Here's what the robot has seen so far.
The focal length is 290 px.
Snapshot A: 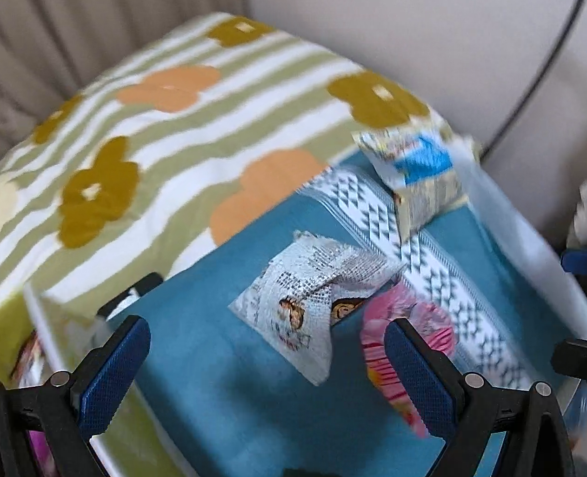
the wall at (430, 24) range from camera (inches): 23
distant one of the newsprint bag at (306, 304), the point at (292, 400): point at (292, 400)
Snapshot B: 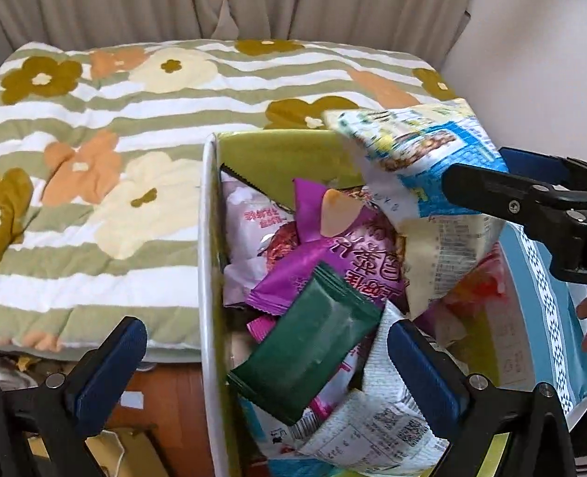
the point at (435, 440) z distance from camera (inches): 5
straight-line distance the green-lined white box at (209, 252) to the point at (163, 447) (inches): 22
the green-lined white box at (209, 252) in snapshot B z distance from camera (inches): 7
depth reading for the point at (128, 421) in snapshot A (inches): 7
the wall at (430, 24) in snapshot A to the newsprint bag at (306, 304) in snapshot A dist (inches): 33
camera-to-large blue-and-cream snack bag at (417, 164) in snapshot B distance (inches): 5
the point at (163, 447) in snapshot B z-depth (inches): 18
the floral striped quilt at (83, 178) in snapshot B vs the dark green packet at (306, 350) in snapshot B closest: dark green packet
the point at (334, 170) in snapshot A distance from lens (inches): 15
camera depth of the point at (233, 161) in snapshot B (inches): 9
